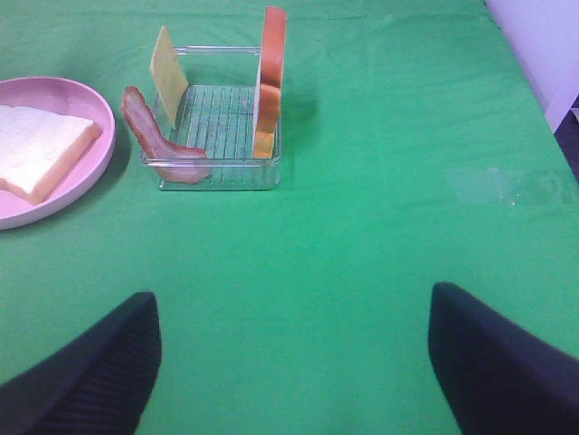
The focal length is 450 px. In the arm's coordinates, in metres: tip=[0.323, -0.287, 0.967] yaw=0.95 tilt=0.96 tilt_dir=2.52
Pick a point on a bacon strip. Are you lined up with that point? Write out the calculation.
Bacon strip: at (137, 113)
Where the gripper would land if lowered vertically: below the image
Offset right in the image ≈ -0.133 m
Offset up in the image ≈ 0.263 m
Image right, in the arm's axes = (cos(yaw), sin(yaw)) = (cos(0.95), sin(0.95)) = (0.582, 0.813)
Image up, in the arm's axes = (-sin(yaw), cos(yaw)) = (-0.813, 0.582)
Move = offset right · image right + offset up · image up = -0.133 · (0.582, 0.813) + 0.263 · (-0.813, 0.582) = (-0.291, 0.045) m
Target = tip + move = (0.323, -0.287) + (-0.291, 0.045) = (0.032, -0.242) m
Distance to move = √((-0.291)² + 0.045²) = 0.294 m
Lined up (within 0.02 m)? 0.294 ≥ 0.02, so no
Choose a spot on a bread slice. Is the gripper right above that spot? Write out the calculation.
Bread slice: at (42, 142)
Where the gripper would land if lowered vertically: below the image
Offset right in the image ≈ -0.240 m
Offset up in the image ≈ 0.269 m
Image right, in the arm's axes = (cos(yaw), sin(yaw)) = (cos(0.95), sin(0.95)) = (0.582, 0.813)
Image up, in the arm's axes = (-sin(yaw), cos(yaw)) = (-0.813, 0.582)
Move = offset right · image right + offset up · image up = -0.240 · (0.582, 0.813) + 0.269 · (-0.813, 0.582) = (-0.358, -0.039) m
Target = tip + move = (0.323, -0.287) + (-0.358, -0.039) = (-0.035, -0.326) m
Distance to move = √((-0.358)² + (-0.039)²) = 0.360 m
Lined up (within 0.02 m)? 0.360 ≥ 0.02, so no
